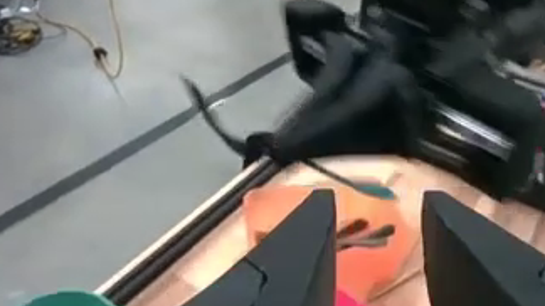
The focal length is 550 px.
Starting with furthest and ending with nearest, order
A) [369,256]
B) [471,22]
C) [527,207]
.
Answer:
[527,207], [369,256], [471,22]

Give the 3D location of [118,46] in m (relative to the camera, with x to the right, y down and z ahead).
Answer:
(-0.813, -0.573, 2.980)

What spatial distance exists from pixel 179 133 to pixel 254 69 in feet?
2.19

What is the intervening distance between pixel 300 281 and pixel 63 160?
89.86 inches

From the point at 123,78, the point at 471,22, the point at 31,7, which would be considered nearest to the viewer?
the point at 471,22

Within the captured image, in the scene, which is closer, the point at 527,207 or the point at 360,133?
the point at 360,133

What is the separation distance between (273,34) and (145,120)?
42.90 inches

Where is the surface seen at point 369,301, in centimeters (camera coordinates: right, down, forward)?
(11.6, 17.6, 64.8)

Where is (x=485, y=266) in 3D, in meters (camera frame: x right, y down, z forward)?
(0.029, 0.015, 0.072)

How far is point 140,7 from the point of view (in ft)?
11.19

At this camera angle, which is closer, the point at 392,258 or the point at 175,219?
the point at 392,258

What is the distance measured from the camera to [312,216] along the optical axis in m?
0.09

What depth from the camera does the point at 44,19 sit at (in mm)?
3178

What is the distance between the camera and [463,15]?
27.3 centimetres

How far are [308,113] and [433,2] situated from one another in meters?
0.09

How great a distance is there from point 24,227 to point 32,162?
1.193 ft

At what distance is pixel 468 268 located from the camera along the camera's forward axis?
0.08 metres

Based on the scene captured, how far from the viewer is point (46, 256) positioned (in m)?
1.81

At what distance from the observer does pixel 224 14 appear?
3384 millimetres

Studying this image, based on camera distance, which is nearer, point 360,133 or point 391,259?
point 360,133

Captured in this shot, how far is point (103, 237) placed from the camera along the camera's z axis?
187.9cm

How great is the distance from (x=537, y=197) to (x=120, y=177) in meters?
1.65

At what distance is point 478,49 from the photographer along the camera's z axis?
29.2cm
